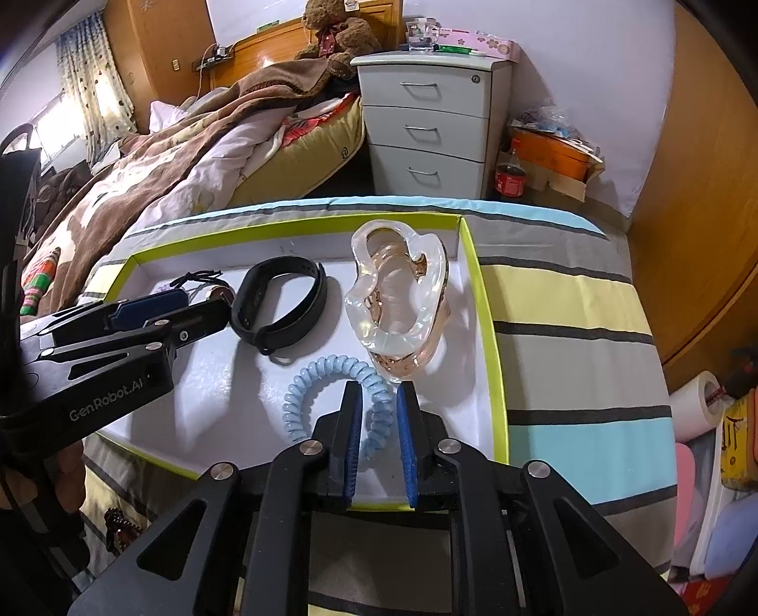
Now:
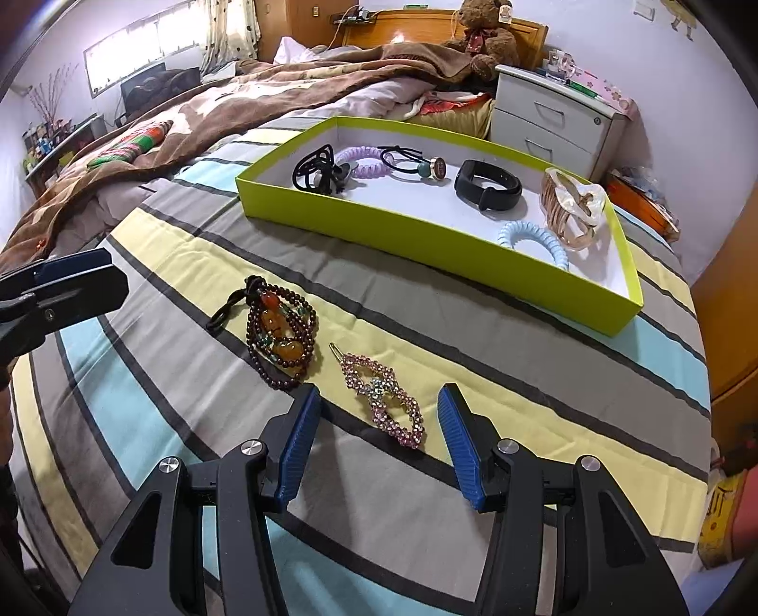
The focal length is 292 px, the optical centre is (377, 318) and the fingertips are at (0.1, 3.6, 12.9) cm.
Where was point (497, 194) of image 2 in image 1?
[276, 328]
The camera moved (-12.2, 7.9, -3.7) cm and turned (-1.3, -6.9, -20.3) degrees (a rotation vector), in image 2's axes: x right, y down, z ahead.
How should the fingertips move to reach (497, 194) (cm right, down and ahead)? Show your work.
Same point in image 1: (276, 328)
Lens distortion: too large to triangulate
Estimated depth ≈ 18.9 cm
Right of the camera ≈ 8.9 cm
Down from the camera ≈ -9.2 cm
From the fingertips = (right, down, depth) − fingertips = (8.9, -9.2, 18.9) − (0.1, 3.6, 12.9) = (8.8, -12.8, 6.0) cm
Between the fingers? no
